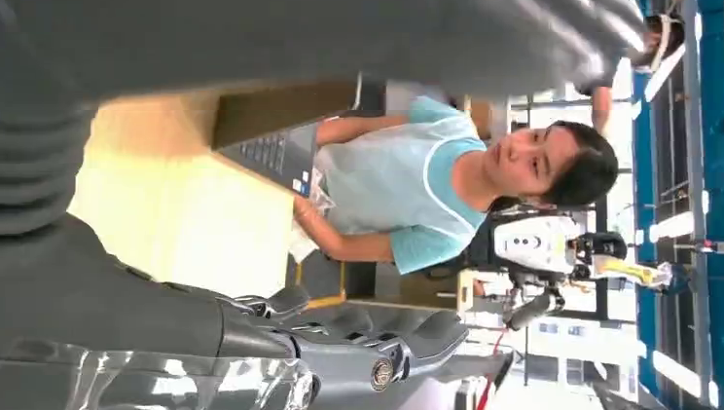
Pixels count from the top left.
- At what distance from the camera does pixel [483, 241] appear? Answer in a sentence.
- From where the picture was taken, pixel [483, 241] is about 7.4 feet away.
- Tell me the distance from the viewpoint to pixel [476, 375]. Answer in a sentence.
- The distance from the camera to pixel [476, 375] is 10.8 feet.
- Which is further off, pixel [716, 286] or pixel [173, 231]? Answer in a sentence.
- Out of pixel [716, 286] and pixel [173, 231], the one further from the camera is pixel [716, 286].
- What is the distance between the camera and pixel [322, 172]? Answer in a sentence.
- As far as I can tell, pixel [322, 172] is 3.6 feet from the camera.
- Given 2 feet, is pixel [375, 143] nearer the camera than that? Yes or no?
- no
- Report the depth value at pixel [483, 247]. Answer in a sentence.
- Pixel [483, 247] appears at a camera distance of 7.4 feet.
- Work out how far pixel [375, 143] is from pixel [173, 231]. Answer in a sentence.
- In the real scene, pixel [375, 143] and pixel [173, 231] are separated by 2.2 feet, point to point.
